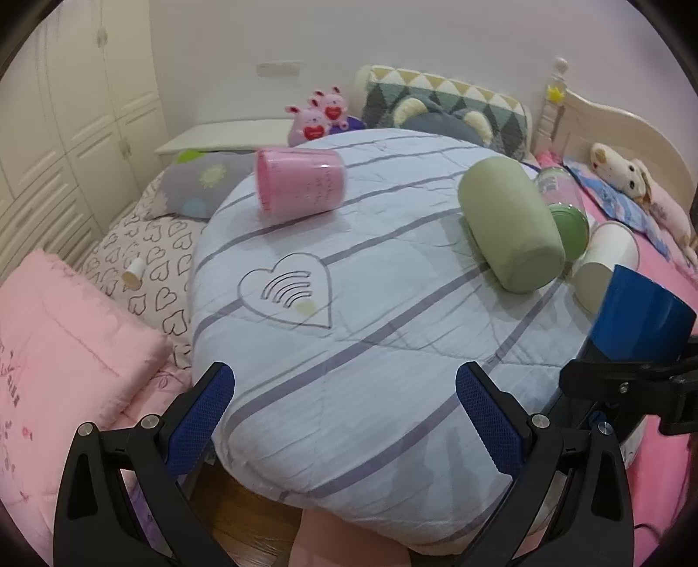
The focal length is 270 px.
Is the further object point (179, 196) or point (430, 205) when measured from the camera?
point (179, 196)

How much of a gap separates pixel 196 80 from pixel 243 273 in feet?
5.564

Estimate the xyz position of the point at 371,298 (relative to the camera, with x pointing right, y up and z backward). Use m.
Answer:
(0.018, -0.008, -0.176)

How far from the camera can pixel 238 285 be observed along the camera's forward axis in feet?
0.587

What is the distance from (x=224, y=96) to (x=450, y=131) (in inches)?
48.92

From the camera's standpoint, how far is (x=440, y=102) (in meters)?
0.787

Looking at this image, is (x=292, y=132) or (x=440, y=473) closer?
(x=440, y=473)

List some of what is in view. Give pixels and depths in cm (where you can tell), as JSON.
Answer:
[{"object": "white paper cup", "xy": [604, 262]}, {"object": "green-based cup", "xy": [565, 218], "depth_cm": 18.0}, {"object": "pale green cup", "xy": [511, 231], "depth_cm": 16.1}, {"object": "pink cup", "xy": [301, 186], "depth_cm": 19.1}]

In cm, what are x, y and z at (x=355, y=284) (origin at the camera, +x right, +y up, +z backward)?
(0.8, 0.1, -18.3)

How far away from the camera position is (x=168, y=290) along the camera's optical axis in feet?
2.317

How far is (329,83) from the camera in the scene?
999 mm

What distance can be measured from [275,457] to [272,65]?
4.899 feet

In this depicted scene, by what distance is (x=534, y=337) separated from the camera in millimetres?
158

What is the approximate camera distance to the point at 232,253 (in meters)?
0.199

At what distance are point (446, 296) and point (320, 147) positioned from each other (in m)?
0.278

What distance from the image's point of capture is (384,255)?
20.3 centimetres

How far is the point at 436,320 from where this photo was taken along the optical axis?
166mm

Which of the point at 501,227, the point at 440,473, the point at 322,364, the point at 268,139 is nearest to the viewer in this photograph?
the point at 440,473
